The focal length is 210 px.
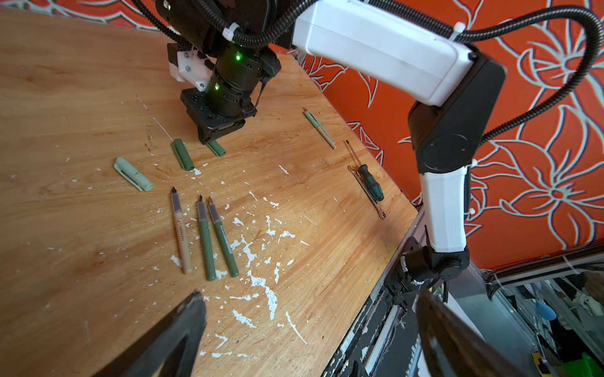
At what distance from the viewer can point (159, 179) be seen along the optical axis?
322mm

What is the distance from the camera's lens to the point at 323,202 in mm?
482

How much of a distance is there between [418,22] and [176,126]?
39.5 cm

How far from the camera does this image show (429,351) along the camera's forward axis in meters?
0.08

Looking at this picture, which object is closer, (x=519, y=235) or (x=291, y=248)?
(x=291, y=248)

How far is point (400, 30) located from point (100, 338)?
16.27 inches

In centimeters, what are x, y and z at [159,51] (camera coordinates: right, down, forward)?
(-32.4, -26.6, 46.4)

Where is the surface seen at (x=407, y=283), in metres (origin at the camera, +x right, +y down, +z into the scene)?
(0.220, 0.210, 0.465)

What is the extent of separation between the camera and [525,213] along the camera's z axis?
0.59 metres

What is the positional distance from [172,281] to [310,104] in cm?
58.8

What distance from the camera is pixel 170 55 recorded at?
332 mm

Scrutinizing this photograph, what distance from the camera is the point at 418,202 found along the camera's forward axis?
760mm

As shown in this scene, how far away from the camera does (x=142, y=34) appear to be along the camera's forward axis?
1.532ft

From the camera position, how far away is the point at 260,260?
0.34m

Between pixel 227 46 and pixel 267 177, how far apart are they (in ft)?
0.76

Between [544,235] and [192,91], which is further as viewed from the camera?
[544,235]
